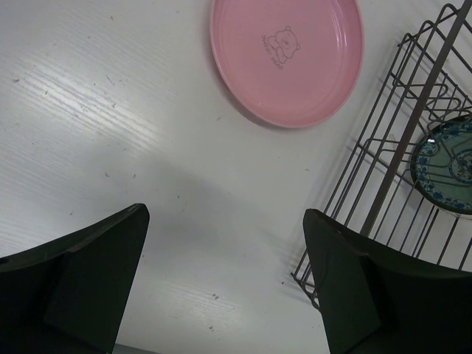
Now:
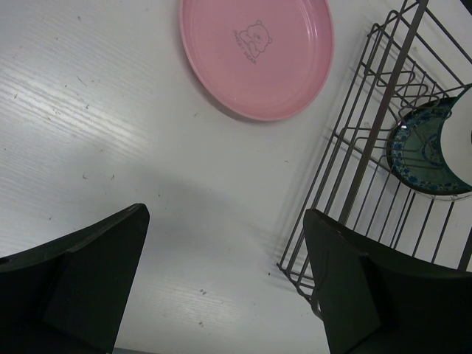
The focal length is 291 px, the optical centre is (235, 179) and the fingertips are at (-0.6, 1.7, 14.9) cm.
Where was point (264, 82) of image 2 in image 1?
[290, 88]
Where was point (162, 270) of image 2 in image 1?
[175, 271]
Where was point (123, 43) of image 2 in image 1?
[152, 44]
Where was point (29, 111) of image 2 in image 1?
[58, 107]
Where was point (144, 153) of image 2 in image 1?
[166, 154]
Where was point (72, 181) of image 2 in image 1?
[94, 178]
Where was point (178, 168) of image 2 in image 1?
[198, 170]
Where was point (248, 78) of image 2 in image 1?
[274, 84]
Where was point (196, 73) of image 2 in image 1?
[222, 76]
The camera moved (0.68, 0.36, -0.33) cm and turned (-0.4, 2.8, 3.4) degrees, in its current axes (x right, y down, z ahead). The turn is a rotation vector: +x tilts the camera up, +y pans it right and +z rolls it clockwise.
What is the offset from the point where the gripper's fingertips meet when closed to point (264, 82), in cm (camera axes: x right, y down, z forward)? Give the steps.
In image 1: (290, 88)
Lens distortion: small
Corrected for the turn = (290, 88) rotated by (0.4, -2.8, -3.4) degrees = (270, 84)
Shift in x = 270 - 264 = 6 px, too small to triangulate
Depth ≈ 35.2 cm
Right of the camera ≈ 3.5 cm
Down from the camera ≈ -11.9 cm
Offset = (right, down, depth) - fingertips = (3.5, -11.9, 35.2) - (-0.6, 1.7, 14.9) = (4.1, -13.6, 20.3) cm
Between the fingers? no
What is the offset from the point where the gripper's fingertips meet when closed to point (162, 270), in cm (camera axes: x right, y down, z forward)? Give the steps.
In image 1: (175, 271)
Lens distortion: small
Corrected for the turn = (175, 271) rotated by (0.4, -2.8, -3.4) degrees = (166, 274)
Shift in x = 166 - 162 = 4 px, too small to triangulate
Depth ≈ 32.6 cm
Right of the camera = (x - centre x) × depth / focal length = (162 - 235) × 32.6 / 291 = -8.2 cm
Down from the camera = (y - centre y) × depth / focal length = (270 - 179) × 32.6 / 291 = 10.2 cm
Offset = (right, down, depth) - fingertips = (-8.2, 10.2, 32.6) - (-0.6, 1.7, 14.9) = (-7.6, 8.5, 17.7) cm
Between the fingers? no
